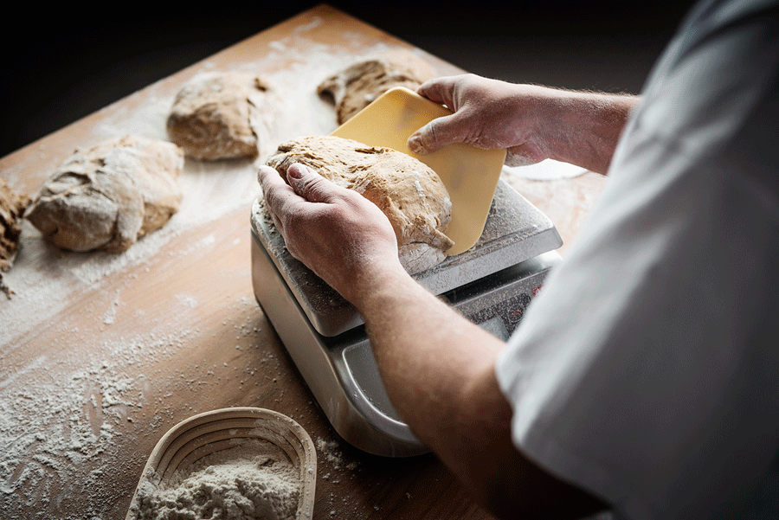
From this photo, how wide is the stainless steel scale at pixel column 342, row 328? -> 244 mm
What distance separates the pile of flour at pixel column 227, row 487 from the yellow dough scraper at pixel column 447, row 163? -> 331 mm
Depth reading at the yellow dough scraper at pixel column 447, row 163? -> 606 mm
